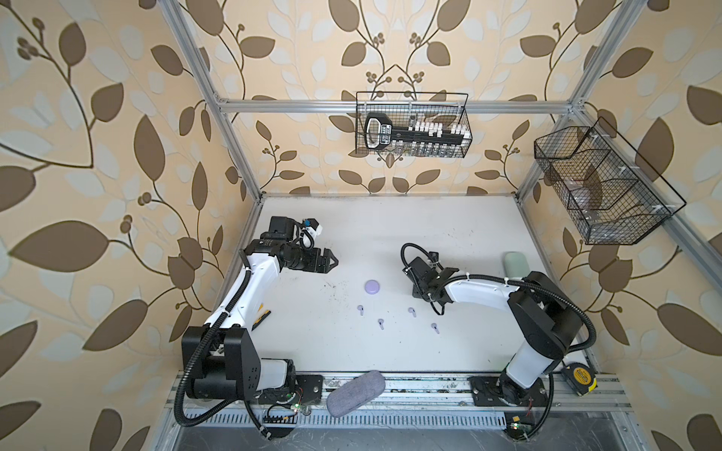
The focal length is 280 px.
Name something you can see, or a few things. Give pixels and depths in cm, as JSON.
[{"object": "purple round charging case", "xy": [372, 286], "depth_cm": 94.1}, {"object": "yellow tape measure", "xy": [583, 379], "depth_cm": 74.3}, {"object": "black socket holder rail", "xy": [381, 132], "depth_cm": 84.9}, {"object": "grey felt glasses case", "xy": [367, 386], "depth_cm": 72.8}, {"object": "yellow black utility knife", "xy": [268, 312], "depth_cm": 89.2}]
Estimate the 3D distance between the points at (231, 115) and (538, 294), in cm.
106.8
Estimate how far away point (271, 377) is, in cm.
58.9
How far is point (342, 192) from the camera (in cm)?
125.1
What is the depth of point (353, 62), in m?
0.847
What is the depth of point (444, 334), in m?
0.853
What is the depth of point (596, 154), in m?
0.803
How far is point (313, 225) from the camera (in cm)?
77.3
